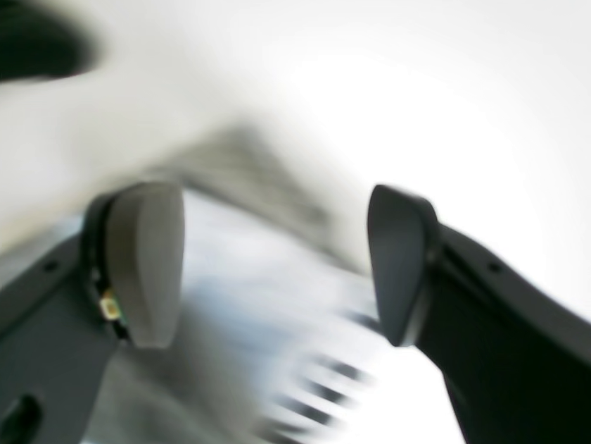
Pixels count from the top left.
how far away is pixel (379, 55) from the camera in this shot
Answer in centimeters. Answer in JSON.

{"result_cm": 24.9}

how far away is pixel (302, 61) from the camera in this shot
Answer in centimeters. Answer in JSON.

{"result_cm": 24.8}

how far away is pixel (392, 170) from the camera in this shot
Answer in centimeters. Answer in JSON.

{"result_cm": 23.8}

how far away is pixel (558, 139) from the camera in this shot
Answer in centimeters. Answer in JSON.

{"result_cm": 24.2}

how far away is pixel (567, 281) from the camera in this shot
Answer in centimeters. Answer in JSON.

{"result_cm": 23.0}

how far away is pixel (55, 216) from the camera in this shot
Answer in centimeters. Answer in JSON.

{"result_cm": 23.3}

